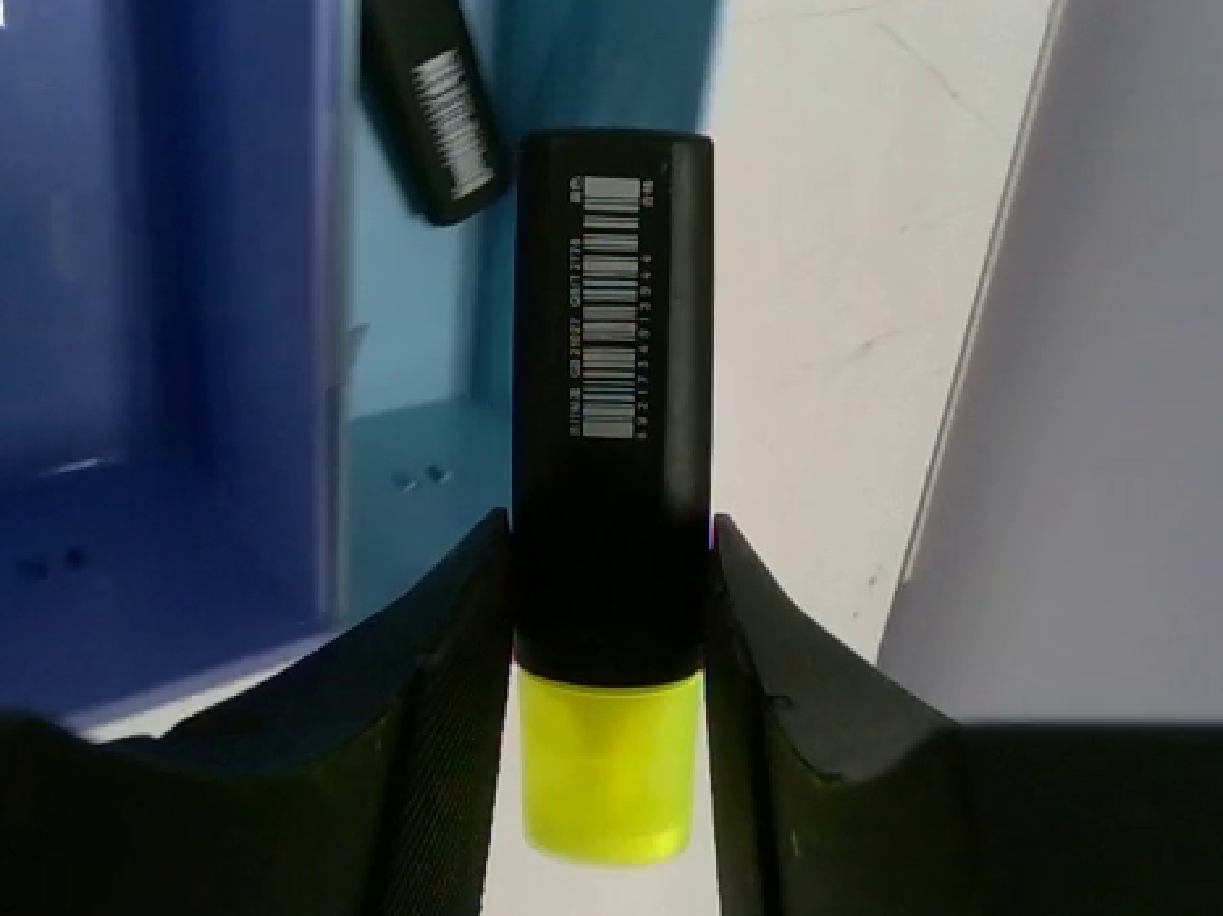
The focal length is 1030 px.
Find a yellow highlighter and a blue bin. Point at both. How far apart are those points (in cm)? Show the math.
Yellow highlighter: at (615, 203), depth ≈ 12.8 cm
Blue bin: at (161, 389), depth ≈ 21.6 cm
Offset in the image plane ≈ 10.1 cm
Depth offset = 21.6 - 12.8 = 8.8 cm
Distance = √(offset in the image plane² + depth offset²) = √(10.1² + 8.8²) = 13.4 cm
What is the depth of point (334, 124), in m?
0.15
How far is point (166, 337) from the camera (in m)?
0.21
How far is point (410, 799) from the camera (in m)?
0.08
